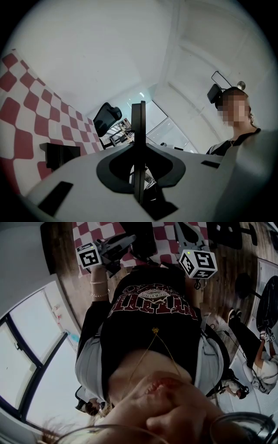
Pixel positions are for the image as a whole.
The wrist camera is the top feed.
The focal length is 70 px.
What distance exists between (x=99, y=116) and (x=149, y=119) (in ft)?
5.603

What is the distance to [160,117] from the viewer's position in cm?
224.6

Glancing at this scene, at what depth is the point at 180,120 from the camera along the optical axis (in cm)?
207.2

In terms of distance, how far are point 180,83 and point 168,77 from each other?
0.485 meters

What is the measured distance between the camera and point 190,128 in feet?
6.276

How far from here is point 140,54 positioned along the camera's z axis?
2.840 feet

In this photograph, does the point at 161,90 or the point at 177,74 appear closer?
the point at 177,74

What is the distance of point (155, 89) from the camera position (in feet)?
6.451

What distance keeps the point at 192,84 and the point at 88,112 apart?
9.816 ft

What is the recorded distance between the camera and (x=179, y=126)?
200.8cm

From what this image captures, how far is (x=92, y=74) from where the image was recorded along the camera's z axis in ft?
2.305

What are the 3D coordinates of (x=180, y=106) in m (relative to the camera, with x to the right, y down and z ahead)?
(1.572, -0.211, 2.231)

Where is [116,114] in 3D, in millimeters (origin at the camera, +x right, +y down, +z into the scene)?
(-398, 40, 1138)

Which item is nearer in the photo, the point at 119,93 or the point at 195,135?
the point at 119,93

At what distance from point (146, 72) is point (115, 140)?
3.275m

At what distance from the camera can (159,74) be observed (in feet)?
5.034

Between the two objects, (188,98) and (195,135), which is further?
(188,98)
